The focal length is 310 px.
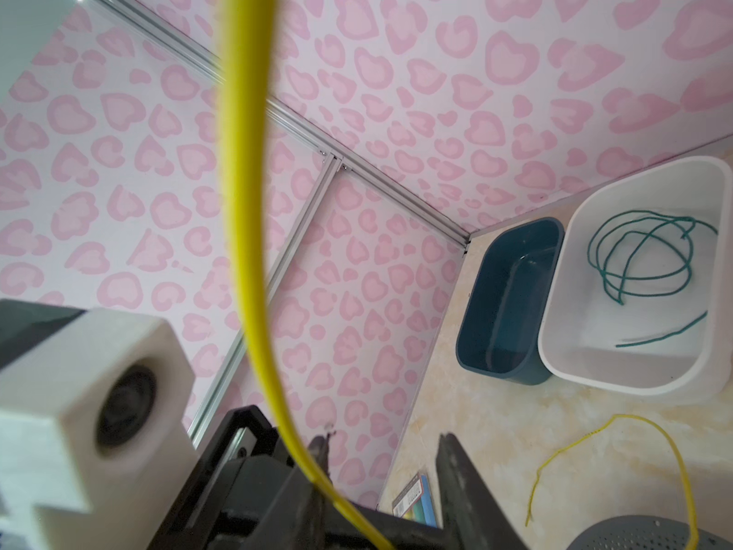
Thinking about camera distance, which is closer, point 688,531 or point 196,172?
point 688,531

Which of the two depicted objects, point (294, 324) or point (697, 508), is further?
point (294, 324)

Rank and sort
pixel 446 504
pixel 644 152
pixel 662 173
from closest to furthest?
pixel 446 504 < pixel 662 173 < pixel 644 152

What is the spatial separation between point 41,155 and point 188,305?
0.358 meters

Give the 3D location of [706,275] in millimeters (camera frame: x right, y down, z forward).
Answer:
(352, 0, 300)

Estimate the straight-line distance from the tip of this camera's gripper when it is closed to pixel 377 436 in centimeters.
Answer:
72.1

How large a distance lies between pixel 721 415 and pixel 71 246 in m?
0.941

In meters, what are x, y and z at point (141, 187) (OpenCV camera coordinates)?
(-0.450, -0.165, 0.642)

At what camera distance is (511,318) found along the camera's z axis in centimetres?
52.7

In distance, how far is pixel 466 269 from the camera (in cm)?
73.9

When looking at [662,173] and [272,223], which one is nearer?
[662,173]

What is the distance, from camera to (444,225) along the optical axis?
824 millimetres

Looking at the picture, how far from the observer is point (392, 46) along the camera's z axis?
476mm

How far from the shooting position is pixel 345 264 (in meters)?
0.757

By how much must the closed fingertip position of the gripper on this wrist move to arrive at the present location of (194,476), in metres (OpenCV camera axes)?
(-0.071, 0.023, 0.030)

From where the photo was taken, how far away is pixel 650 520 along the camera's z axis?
8.56 inches

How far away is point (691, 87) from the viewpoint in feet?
1.110

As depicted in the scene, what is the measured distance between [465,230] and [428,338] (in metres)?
0.294

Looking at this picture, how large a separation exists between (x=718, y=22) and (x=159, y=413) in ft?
1.724

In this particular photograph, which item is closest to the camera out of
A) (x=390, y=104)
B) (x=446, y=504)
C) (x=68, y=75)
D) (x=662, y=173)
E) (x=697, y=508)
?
(x=446, y=504)

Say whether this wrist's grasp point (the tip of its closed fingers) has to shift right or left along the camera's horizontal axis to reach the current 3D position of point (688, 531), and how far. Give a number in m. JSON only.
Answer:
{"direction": "right", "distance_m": 0.218}

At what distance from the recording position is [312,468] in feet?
0.217

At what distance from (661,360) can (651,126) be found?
292 mm

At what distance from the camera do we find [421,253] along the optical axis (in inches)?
32.44

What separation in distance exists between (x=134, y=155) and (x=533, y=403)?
0.834 meters

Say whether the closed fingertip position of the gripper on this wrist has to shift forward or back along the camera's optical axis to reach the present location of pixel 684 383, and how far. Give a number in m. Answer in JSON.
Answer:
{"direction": "forward", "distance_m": 0.141}

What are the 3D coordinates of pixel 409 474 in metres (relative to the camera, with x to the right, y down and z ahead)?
(0.086, 0.363, 0.594)
